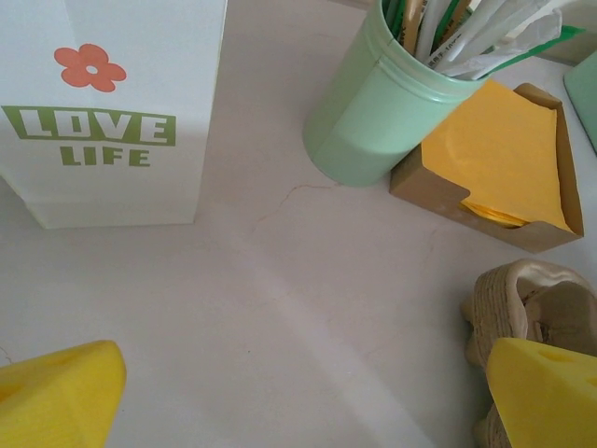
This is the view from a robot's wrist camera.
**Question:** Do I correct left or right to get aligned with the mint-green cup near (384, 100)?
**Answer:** right

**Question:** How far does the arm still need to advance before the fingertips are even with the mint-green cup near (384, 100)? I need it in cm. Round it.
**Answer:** 22

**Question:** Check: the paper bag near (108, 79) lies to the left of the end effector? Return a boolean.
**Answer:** True

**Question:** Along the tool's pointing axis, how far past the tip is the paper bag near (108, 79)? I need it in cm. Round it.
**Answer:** 10

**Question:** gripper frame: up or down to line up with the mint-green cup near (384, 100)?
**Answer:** up

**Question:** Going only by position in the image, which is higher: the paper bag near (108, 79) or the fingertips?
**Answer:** The paper bag near (108, 79)

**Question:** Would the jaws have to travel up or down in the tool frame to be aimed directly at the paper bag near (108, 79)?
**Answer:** up

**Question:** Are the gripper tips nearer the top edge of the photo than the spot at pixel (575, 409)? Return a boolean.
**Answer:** True

